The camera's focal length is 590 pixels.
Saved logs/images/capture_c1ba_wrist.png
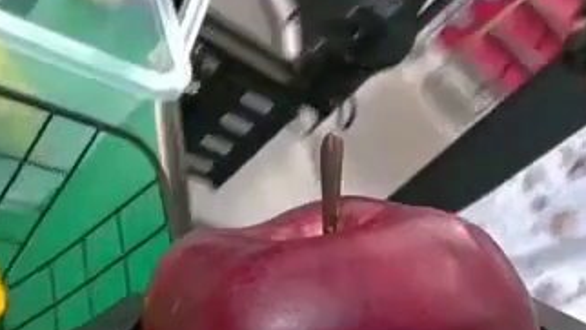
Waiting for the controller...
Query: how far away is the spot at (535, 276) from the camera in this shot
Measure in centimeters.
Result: 179.5 centimeters.
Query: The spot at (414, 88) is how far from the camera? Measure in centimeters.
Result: 427.1 centimeters.
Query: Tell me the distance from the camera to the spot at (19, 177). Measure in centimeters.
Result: 34.9 centimeters.
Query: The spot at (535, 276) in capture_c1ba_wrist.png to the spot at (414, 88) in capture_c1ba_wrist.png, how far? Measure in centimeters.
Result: 262.7 centimeters.
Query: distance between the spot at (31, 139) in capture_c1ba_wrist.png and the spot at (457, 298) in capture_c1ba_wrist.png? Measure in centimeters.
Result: 31.2 centimeters.
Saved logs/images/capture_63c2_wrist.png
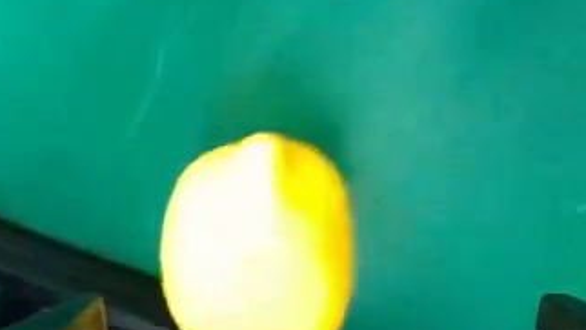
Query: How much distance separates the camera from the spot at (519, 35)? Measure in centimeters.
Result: 14.7 centimeters.
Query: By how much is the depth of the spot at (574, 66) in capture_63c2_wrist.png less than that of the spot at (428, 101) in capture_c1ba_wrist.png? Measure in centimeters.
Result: 419.0 centimeters.
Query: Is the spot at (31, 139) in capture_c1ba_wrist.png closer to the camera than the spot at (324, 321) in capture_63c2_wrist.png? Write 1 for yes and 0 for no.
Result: 0
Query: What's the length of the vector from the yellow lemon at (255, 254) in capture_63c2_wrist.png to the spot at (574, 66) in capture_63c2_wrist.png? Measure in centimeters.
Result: 9.1 centimeters.
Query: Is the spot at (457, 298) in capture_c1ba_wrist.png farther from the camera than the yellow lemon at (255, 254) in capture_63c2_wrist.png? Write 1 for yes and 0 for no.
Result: 0
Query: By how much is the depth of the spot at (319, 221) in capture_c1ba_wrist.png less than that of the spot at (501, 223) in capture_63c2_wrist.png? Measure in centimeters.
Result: 8.2 centimeters.
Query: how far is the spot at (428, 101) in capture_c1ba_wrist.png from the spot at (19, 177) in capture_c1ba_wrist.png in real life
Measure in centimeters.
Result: 417.4 centimeters.
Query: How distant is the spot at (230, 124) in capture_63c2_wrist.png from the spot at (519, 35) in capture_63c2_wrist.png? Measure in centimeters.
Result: 7.8 centimeters.
